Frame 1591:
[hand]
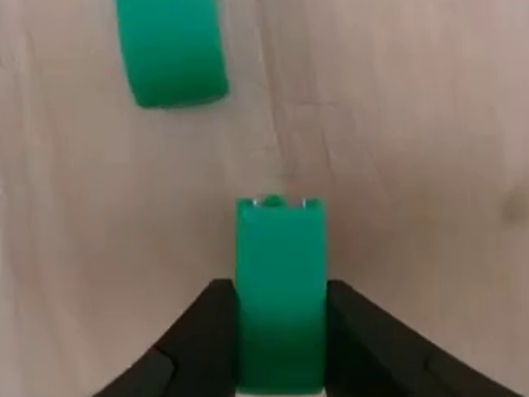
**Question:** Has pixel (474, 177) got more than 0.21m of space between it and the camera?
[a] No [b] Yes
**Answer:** a

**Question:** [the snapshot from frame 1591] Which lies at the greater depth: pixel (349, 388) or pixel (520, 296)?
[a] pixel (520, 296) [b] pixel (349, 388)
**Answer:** a

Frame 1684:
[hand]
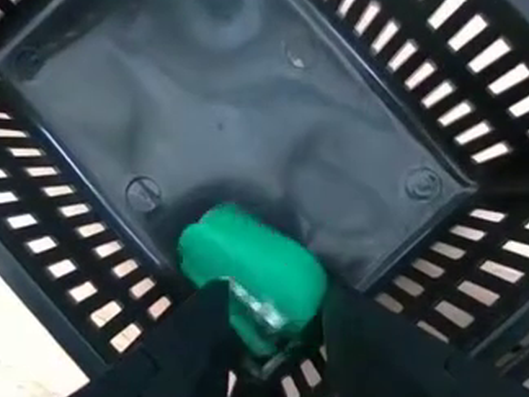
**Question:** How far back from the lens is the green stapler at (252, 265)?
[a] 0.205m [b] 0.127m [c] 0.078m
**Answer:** b

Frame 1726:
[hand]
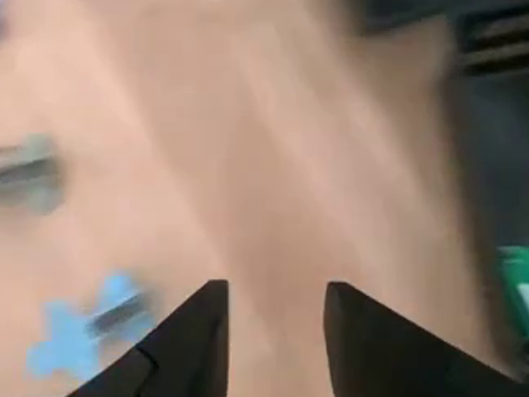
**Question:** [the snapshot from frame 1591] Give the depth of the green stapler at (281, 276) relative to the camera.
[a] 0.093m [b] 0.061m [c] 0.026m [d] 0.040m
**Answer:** a

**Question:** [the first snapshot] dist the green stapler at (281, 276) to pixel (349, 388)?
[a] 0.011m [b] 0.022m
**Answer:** b

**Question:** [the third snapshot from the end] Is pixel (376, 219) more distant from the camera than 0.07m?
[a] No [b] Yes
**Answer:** b

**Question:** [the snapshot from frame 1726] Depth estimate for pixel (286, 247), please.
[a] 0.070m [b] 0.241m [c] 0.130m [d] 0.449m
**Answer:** b

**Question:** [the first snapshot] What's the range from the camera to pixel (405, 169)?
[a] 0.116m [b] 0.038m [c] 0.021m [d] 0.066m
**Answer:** a

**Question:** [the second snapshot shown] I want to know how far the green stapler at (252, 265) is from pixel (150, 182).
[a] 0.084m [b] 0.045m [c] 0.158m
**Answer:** b

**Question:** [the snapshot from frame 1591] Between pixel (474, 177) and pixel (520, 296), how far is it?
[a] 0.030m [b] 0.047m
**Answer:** a

